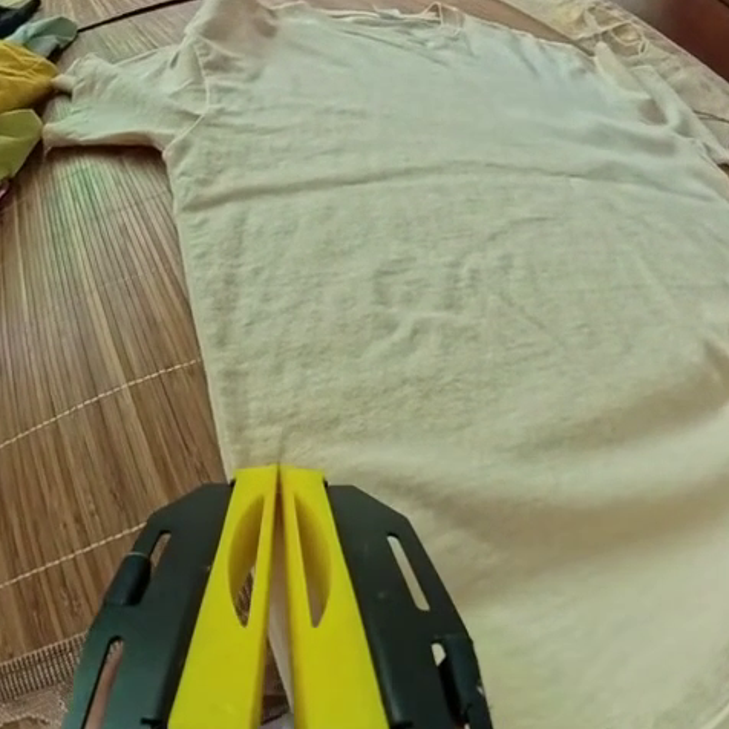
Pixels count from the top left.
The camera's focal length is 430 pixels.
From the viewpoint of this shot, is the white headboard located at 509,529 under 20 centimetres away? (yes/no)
not in frame
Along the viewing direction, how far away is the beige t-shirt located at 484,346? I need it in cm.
28.1 centimetres
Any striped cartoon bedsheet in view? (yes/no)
no
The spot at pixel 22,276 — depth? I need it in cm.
28.0 centimetres
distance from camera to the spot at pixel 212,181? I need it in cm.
33.9 centimetres
